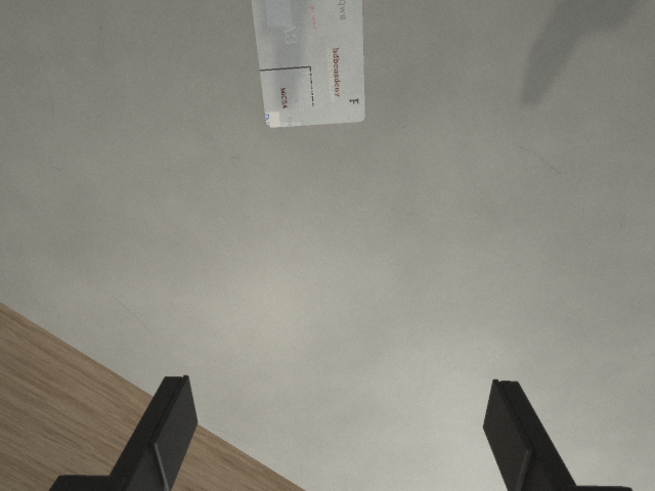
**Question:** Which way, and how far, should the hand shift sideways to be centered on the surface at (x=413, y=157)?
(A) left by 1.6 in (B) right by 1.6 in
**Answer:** B

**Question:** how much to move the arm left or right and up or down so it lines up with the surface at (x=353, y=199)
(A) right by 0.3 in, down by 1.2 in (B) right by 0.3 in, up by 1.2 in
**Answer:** B

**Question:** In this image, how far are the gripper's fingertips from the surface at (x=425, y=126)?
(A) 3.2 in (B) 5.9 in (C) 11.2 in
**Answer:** B

